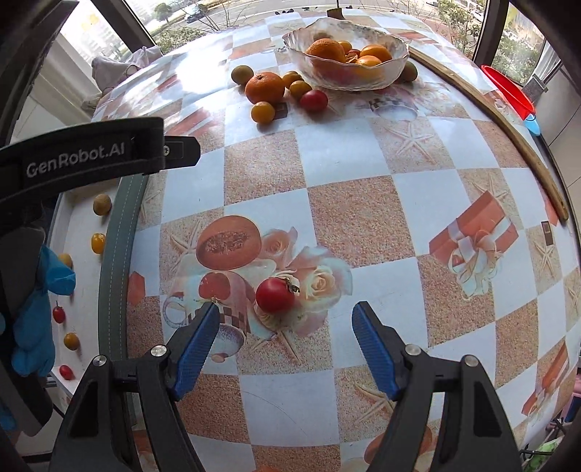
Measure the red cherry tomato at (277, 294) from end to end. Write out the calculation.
Actual size ≈ 2.2 cm
Endpoints: (255, 299), (291, 291)
Size in pixels = √((291 - 255)² + (299 - 291)²) = 37 px
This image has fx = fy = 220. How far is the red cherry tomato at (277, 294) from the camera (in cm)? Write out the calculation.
Depth = focal length · actual size / size in pixels = 220 · 2.2 / 37 = 13.1 cm
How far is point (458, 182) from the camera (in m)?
0.136
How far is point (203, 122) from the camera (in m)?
0.205
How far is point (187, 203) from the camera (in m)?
0.179
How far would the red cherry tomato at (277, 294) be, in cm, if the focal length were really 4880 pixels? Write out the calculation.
Depth = focal length · actual size / size in pixels = 4880 · 2.2 / 37 = 290.2 cm
